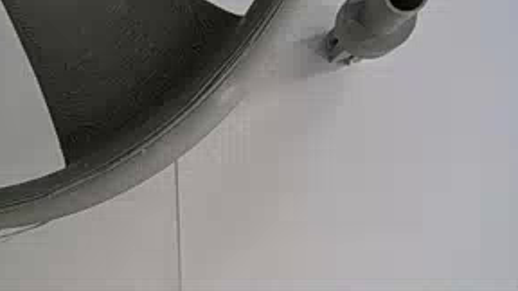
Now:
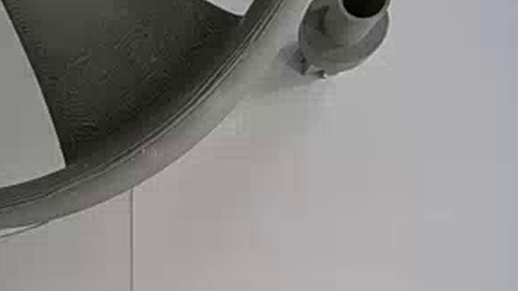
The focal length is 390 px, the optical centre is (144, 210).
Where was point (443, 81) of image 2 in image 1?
[448, 68]
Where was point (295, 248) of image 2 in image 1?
[327, 218]
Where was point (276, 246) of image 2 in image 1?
[310, 218]
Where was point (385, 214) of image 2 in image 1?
[403, 185]
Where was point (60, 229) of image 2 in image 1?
[107, 210]
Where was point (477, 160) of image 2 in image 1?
[477, 136]
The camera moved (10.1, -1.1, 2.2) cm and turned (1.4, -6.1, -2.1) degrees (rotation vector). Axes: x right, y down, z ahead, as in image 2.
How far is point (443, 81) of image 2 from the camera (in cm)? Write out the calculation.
In image 1: (448, 68)
Lens distortion: too large to triangulate
Estimated depth ≈ 38.1 cm
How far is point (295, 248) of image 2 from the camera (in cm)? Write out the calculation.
In image 1: (327, 218)
Lens distortion: small
With the camera's turn undone = (327, 218) rotated by (-1.4, 6.1, 2.1) degrees = (380, 236)
Shift in x = 380 - 295 = 85 px
Pixels from centre = 380 - 144 = 236 px
Depth = (focal length · move right - pixels from centre · move ahead) / shift = (390 · 10.1 - 236 · 2.2) / 85 = (3939 - 519.2) / 85 = 3419.8 / 85 = 40.2 cm
